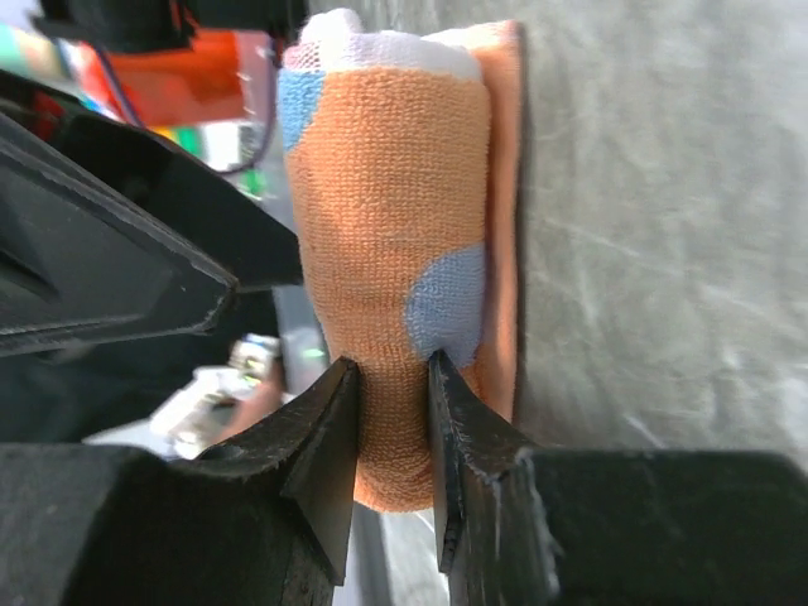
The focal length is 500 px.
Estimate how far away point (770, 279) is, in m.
0.073
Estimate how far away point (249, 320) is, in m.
1.006
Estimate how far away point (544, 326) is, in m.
0.129
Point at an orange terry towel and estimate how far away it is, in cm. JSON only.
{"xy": [399, 123], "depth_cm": 10.8}
